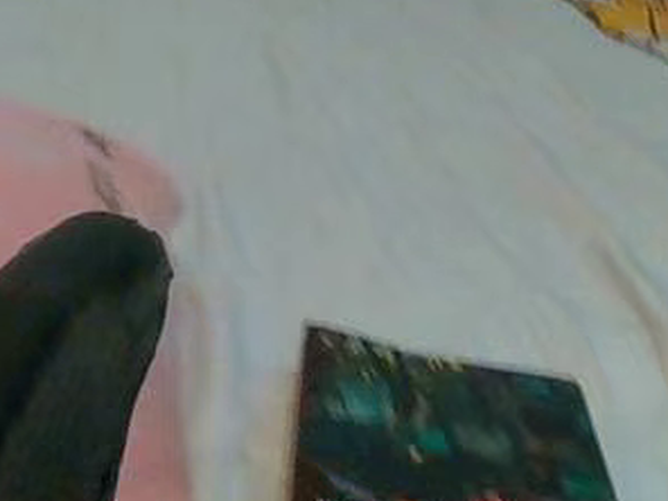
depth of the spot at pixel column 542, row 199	65.9 cm
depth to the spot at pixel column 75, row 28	85.5 cm
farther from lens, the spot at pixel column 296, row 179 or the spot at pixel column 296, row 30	the spot at pixel column 296, row 30
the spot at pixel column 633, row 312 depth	54.0 cm
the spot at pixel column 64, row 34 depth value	84.1 cm
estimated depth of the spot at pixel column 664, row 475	42.5 cm
